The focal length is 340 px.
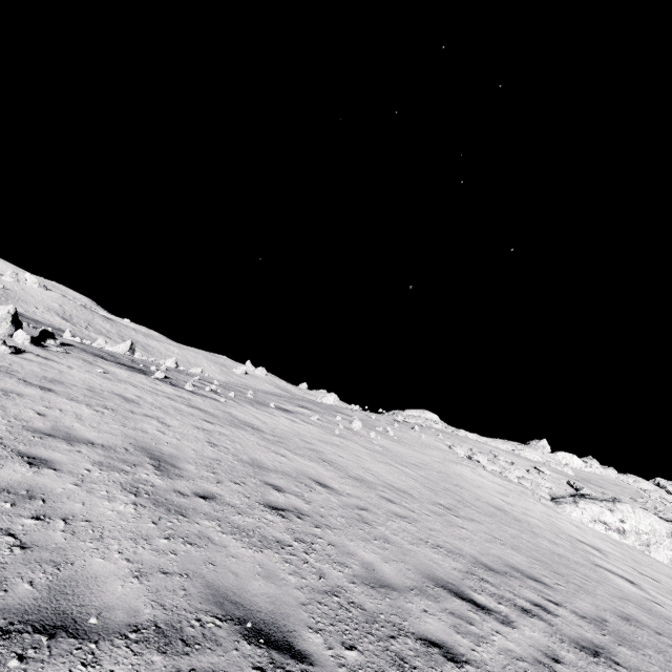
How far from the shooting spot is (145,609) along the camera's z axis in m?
2.91

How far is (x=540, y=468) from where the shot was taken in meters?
28.1

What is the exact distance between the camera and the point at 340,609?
404 centimetres

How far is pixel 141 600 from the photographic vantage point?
2996 mm

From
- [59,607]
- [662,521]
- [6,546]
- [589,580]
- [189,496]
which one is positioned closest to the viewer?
[59,607]

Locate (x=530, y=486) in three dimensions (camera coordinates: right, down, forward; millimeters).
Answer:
(12771, 9880, 22031)

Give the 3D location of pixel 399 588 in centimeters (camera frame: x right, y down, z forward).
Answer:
(98, 388, 516)

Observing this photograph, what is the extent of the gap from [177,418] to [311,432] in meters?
7.11

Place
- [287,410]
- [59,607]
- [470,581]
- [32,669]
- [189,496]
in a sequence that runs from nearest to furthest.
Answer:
[32,669] → [59,607] → [189,496] → [470,581] → [287,410]

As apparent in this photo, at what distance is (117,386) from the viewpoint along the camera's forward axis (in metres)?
10.5

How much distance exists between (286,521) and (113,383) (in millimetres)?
8163

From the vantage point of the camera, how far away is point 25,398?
6.73 meters

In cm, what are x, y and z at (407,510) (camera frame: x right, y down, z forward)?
(205, 499, 959)

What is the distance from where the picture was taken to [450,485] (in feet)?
51.1

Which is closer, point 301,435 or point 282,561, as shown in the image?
point 282,561

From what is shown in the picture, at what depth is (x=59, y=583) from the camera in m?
2.85

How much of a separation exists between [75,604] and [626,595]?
14835 millimetres

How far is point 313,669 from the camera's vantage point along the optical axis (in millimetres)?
2998

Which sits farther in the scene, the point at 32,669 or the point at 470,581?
the point at 470,581

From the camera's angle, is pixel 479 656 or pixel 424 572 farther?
pixel 424 572

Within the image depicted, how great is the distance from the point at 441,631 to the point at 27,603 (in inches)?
182

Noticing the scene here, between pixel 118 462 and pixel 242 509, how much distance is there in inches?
85.6

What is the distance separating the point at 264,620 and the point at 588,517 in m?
23.6
